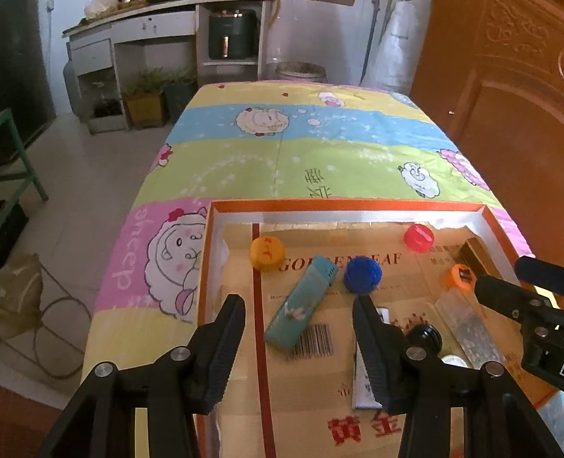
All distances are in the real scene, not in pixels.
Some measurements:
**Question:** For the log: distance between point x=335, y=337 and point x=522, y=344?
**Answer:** Straight line: 19.1 centimetres.

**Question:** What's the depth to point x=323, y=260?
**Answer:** It's 21.4 centimetres away.

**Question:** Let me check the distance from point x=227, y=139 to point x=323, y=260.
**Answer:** Roughly 24.1 centimetres.

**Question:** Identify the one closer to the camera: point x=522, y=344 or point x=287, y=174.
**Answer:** Point x=522, y=344 is in front.

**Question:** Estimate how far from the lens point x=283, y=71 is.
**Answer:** It's about 135.1 centimetres away.

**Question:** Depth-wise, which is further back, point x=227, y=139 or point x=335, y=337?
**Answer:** My answer is point x=227, y=139.

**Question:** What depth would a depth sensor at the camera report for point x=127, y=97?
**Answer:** About 128.0 centimetres from the camera.

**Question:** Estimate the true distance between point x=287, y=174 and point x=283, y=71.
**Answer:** roughly 132.7 centimetres

